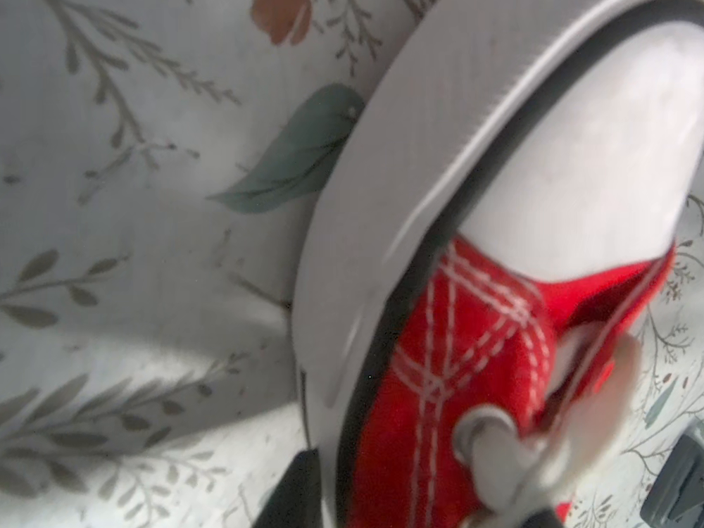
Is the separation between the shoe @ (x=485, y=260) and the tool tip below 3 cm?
No

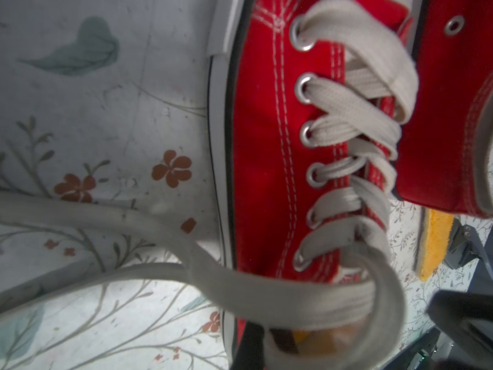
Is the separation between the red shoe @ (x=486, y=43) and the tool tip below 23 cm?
Yes

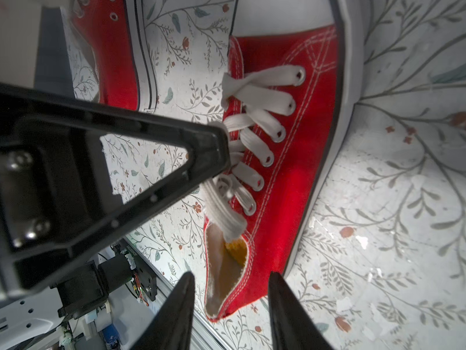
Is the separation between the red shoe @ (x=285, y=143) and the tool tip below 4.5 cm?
No

